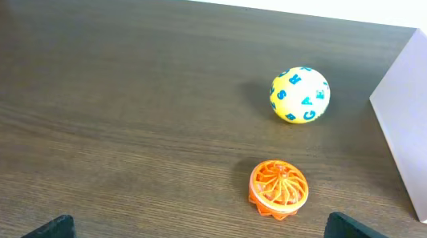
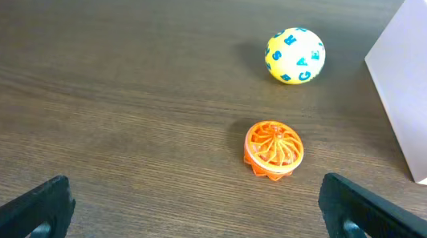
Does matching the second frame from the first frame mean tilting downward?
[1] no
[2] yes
2
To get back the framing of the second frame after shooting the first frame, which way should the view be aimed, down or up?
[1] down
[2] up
1
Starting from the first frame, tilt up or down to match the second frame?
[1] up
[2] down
2
